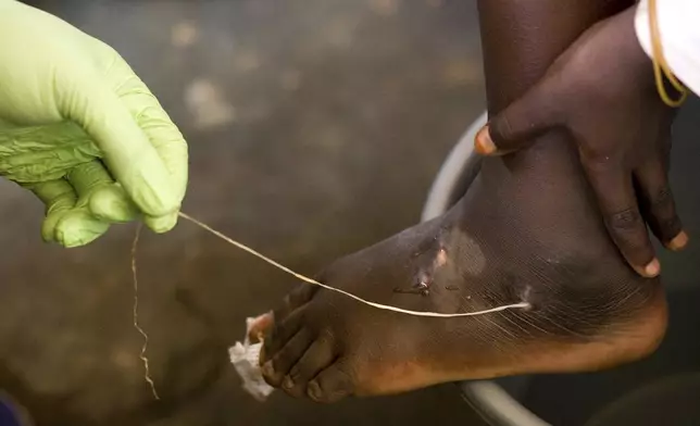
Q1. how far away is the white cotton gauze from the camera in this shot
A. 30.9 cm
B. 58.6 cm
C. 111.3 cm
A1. B

